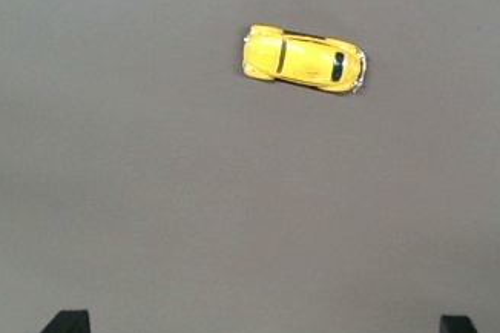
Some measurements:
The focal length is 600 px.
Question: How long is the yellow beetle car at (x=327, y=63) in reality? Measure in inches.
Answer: ~4.2 inches

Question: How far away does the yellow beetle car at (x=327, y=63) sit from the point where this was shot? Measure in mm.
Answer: ~508 millimeters

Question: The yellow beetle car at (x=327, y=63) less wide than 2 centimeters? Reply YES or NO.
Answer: NO

